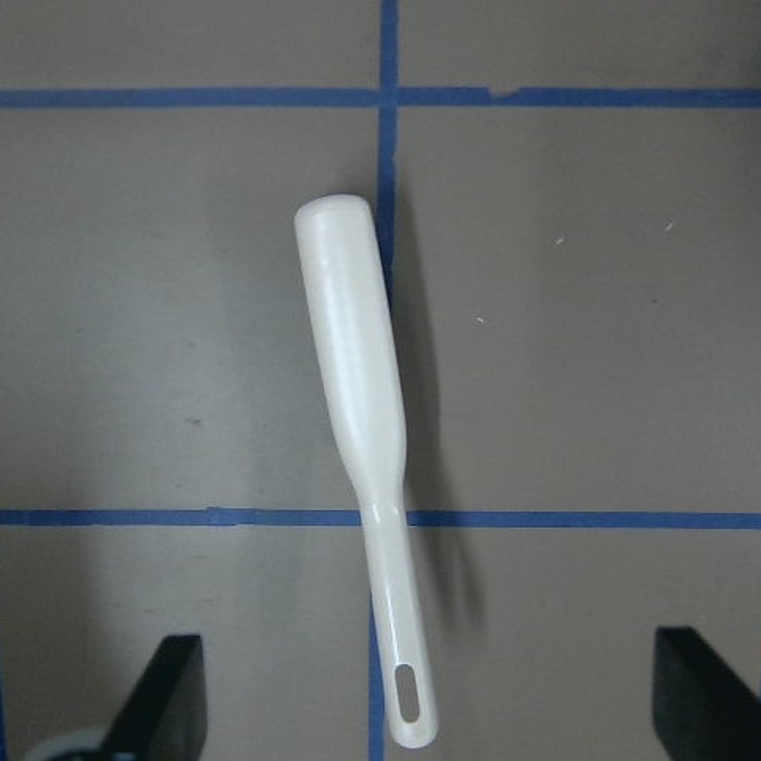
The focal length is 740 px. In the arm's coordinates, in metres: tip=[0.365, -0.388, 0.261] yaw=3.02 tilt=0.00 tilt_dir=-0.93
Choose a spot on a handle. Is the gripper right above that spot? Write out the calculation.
Handle: at (345, 293)
Going straight down, the gripper lands at: (400, 455)
Offset right in the image ≈ -0.026 m
Offset up in the image ≈ 0.081 m
Image right, in the arm's axes = (cos(yaw), sin(yaw)) = (cos(3.02), sin(3.02)) = (-0.993, 0.121)
Image up, in the arm's axes = (-sin(yaw), cos(yaw)) = (-0.121, -0.993)
Move = offset right * image right + offset up * image up = -0.026 * (-0.993, 0.121) + 0.081 * (-0.121, -0.993) = (0.016, -0.084) m
New position = tip + move = (0.365, -0.388) + (0.016, -0.084) = (0.381, -0.472) m
Length of the move = sqrt(0.016^2 + (-0.084)^2) = 0.086 m
Lined up (within 0.02 m)? 0.086 >= 0.02, so no
